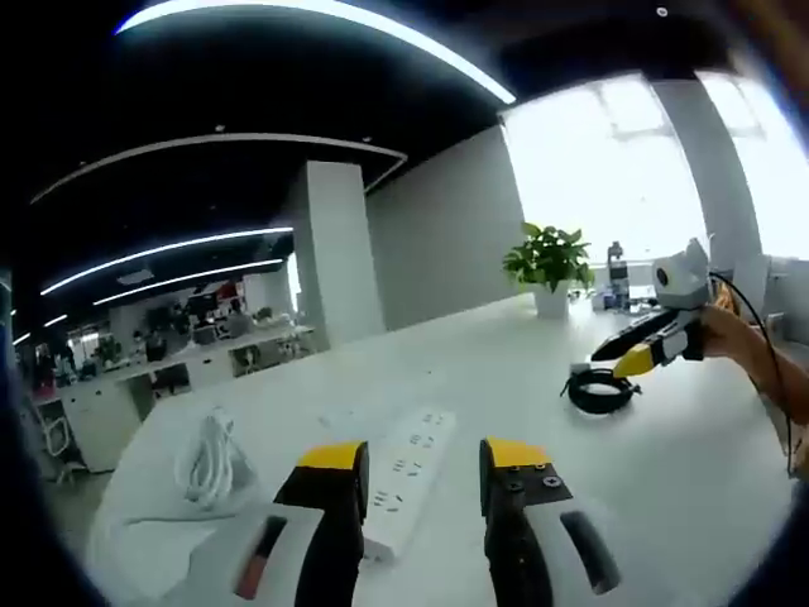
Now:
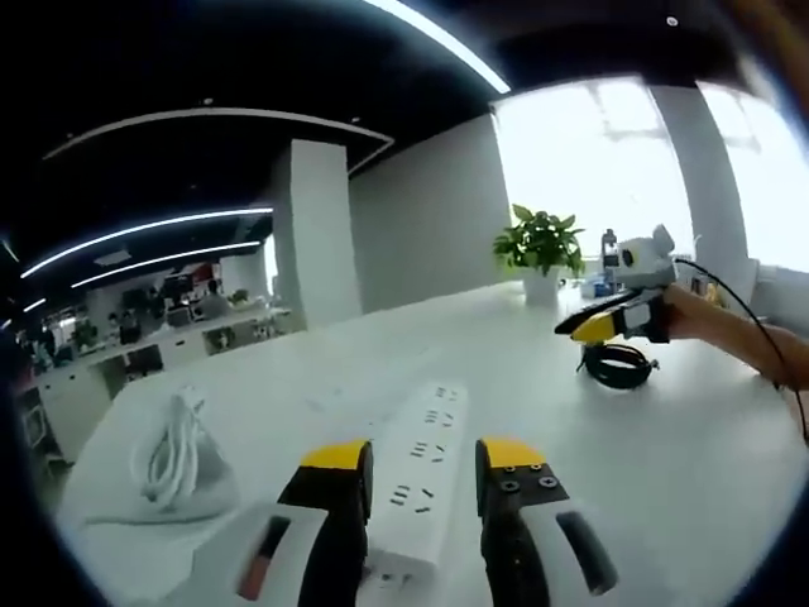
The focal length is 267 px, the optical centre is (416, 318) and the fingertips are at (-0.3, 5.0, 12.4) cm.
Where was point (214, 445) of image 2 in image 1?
[242, 456]
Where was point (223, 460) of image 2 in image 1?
[249, 469]
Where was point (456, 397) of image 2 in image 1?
[443, 422]
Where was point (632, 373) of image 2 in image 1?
[613, 399]
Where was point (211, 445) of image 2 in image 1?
[240, 456]
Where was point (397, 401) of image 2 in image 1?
[399, 421]
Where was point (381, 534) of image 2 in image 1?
[378, 537]
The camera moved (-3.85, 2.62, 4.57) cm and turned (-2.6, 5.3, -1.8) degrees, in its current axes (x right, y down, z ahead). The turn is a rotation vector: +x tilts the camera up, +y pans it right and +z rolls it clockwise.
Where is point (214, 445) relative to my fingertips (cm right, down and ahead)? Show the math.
Match in image 1: (242, 456)
Lens distortion: too large to triangulate
Estimated depth ≈ 17.0 cm
Right of the camera ≈ -18.5 cm
Down from the camera ≈ 11.6 cm
From the fingertips = (right, down, depth) − fingertips = (-18.5, 11.6, 17.0) − (-0.3, 5.0, 12.4) = (-18.2, 6.6, 4.6) cm
If I closed now, would that point be between the fingertips? no
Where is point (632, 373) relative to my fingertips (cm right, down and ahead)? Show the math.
Match in image 1: (613, 399)
Lens distortion: too large to triangulate
Estimated depth ≈ 22.3 cm
Right of the camera ≈ 24.3 cm
Down from the camera ≈ 6.2 cm
From the fingertips = (right, down, depth) − fingertips = (24.3, 6.2, 22.3) − (-0.3, 5.0, 12.4) = (24.6, 1.2, 9.9) cm
If I closed now, would that point be between the fingertips? no
